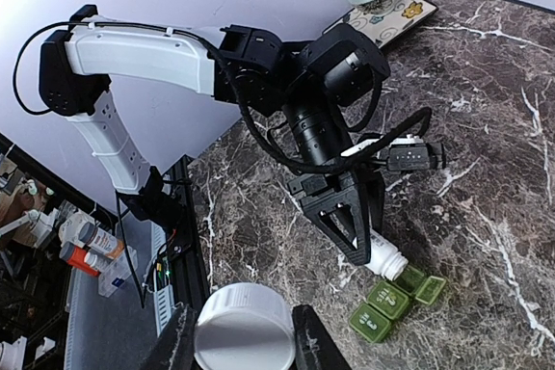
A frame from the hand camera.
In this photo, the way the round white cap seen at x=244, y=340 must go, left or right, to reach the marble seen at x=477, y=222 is right.
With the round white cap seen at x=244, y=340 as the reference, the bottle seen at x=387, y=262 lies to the right in the picture.
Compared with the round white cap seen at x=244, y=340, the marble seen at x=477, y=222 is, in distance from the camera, farther.
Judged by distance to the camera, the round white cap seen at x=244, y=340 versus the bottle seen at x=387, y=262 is closer.
